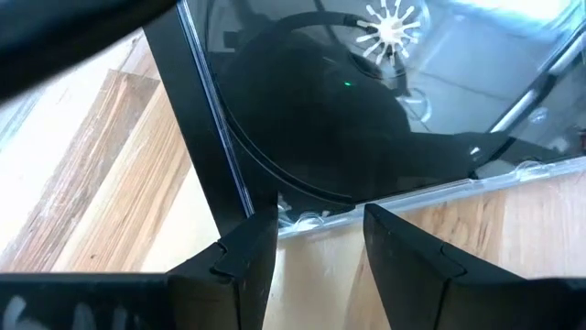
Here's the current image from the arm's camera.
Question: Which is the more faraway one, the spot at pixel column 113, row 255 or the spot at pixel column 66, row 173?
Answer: The spot at pixel column 66, row 173

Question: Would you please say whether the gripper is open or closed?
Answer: Open

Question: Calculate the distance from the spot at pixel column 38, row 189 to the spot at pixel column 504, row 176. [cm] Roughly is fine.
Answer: 23 centimeters

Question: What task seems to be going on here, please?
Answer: Grasping a clear plastic case

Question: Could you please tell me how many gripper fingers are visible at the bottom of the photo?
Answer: Two

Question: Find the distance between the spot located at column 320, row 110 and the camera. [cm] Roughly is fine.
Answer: 12 centimeters

